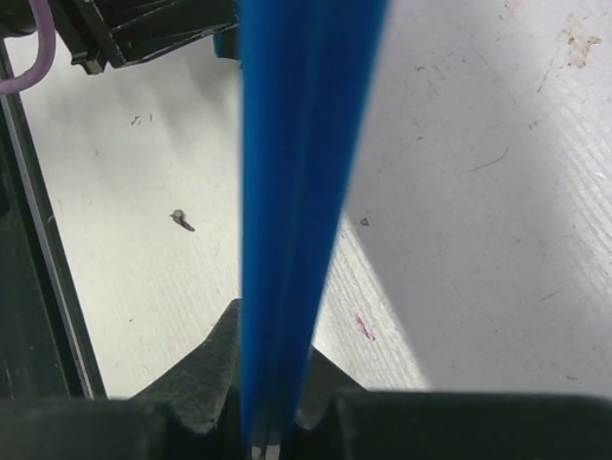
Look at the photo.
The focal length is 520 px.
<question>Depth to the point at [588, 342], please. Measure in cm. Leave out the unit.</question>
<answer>22.9</answer>
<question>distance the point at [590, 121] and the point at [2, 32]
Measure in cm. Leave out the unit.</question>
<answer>31.1</answer>
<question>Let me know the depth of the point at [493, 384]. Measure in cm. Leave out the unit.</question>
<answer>24.3</answer>
